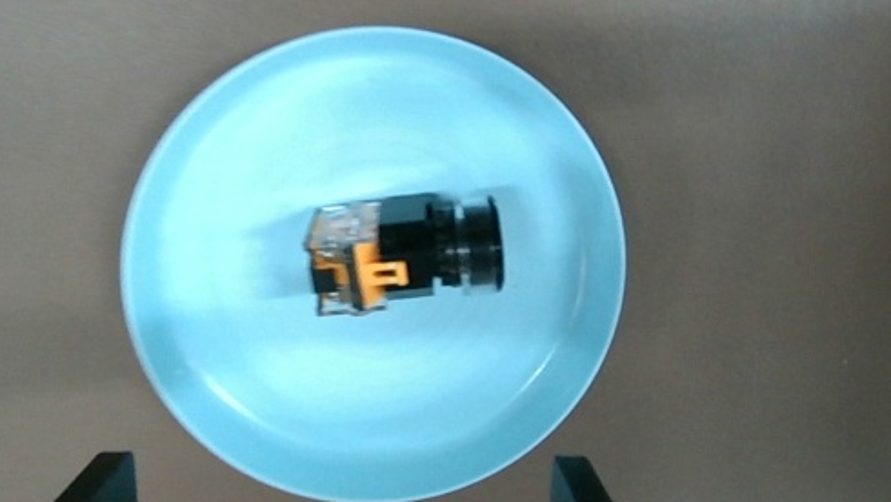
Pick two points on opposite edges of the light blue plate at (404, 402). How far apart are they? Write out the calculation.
True size ≈ 18.7 cm
Opposite edges: (122, 265), (624, 265)
Size in pixels = 624 - 122 = 502 px
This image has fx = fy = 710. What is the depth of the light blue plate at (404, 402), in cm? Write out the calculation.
Distance from the camera = focal length · true size / size in pixels = 710 · 18.7 / 502 = 26.4 cm
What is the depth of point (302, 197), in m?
0.267
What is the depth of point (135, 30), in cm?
25.3
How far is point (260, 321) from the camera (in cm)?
27.8
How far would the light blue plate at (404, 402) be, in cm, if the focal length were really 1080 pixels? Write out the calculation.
Distance from the camera = focal length · true size / size in pixels = 1080 · 18.7 / 502 = 40.2 cm
